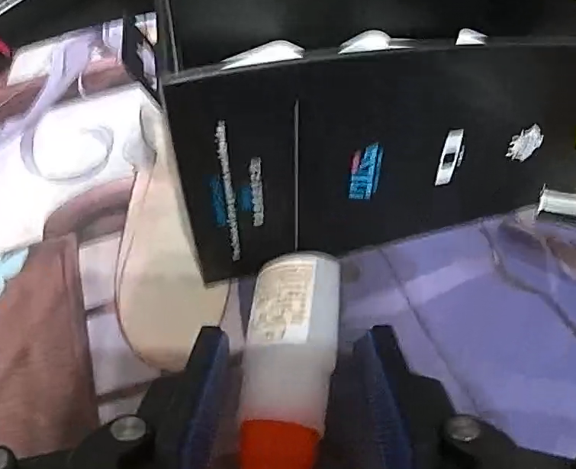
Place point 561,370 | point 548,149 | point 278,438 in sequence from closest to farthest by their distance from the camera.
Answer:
1. point 278,438
2. point 561,370
3. point 548,149

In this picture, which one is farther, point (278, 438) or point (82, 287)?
point (82, 287)

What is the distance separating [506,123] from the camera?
0.422ft

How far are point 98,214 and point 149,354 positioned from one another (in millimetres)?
66

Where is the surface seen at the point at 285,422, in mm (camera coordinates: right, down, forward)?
(-1, 42, 100)

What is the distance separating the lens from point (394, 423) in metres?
0.084

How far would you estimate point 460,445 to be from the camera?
70 millimetres

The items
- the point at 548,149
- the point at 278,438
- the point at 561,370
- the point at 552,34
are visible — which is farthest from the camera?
the point at 552,34

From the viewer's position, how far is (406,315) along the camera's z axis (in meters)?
0.139

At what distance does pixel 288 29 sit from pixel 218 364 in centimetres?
16.4

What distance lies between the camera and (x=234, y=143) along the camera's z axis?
0.356 ft

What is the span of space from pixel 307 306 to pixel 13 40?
0.330 m

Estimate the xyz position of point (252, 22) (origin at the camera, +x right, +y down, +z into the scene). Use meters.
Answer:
(-0.017, -0.097, 0.198)

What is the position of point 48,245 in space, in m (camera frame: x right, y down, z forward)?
(-0.090, 0.005, 0.159)

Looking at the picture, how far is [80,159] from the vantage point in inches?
7.59

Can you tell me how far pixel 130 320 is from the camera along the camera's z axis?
13.8 centimetres

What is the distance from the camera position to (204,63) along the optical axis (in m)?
0.206

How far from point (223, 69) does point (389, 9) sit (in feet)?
0.504

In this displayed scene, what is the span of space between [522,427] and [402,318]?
5.0 cm

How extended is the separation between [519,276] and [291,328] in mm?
86

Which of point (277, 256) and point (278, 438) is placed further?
point (277, 256)

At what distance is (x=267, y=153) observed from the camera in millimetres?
113

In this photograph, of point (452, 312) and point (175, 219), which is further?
point (175, 219)
